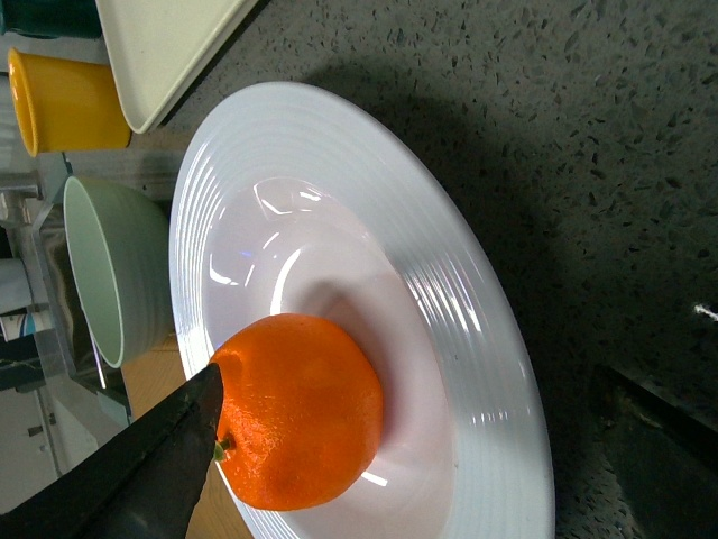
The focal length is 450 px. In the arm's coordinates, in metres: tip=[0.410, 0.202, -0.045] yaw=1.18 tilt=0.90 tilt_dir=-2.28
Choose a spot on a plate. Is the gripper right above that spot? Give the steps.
Plate: pixel (307, 212)
Where the gripper would land: (449, 352)
Gap right in the image ≈ -0.084 m
Gap up in the image ≈ 0.024 m
Image right, in the arm's axes = (cos(yaw), sin(yaw)) = (cos(1.18), sin(1.18)) = (0.381, 0.925)
Image up, in the arm's axes = (-sin(yaw), cos(yaw)) = (-0.925, 0.381)
Move = gap right × image right + gap up × image up = -0.084 × (0.381, 0.925) + 0.024 × (-0.925, 0.381) = (-0.054, -0.069) m
Goal = tip + move = (0.410, 0.202) + (-0.054, -0.069) = (0.356, 0.133) m
Length of the move = √((-0.054)² + (-0.069)²) = 0.088 m
Lined up (within 0.02 m)? 0.088 ≥ 0.02, so no
